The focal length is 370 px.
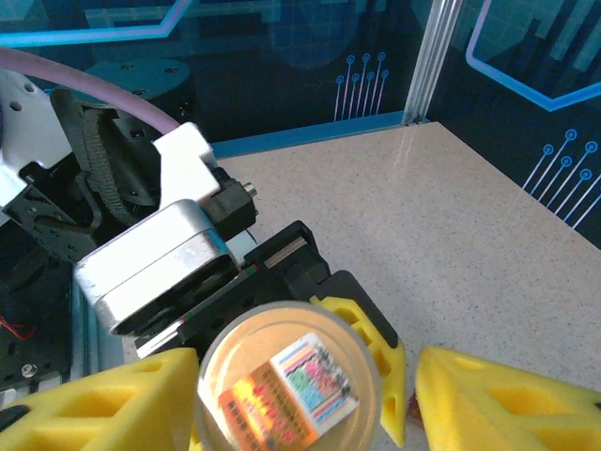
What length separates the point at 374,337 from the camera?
150mm

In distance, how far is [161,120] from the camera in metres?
0.140

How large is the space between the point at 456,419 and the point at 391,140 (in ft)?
2.473

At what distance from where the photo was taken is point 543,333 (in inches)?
18.34

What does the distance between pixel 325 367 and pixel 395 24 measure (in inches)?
31.53

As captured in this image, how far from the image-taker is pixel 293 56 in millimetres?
688

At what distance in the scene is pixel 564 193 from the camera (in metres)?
0.612

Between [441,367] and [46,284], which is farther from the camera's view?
[46,284]

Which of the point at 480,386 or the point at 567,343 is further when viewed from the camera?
the point at 567,343

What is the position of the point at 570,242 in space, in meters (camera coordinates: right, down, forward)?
(0.433, 0.022, 0.587)

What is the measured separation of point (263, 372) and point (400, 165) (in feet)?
2.213

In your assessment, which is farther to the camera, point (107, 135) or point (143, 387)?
point (107, 135)

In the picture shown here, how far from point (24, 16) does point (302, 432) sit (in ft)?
2.150

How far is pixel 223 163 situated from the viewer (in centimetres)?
67.7

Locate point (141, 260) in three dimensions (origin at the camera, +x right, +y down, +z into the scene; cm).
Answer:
(-4.7, 0.9, 10.7)

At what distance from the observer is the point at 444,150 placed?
75.9 centimetres

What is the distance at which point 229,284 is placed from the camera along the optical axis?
166 mm
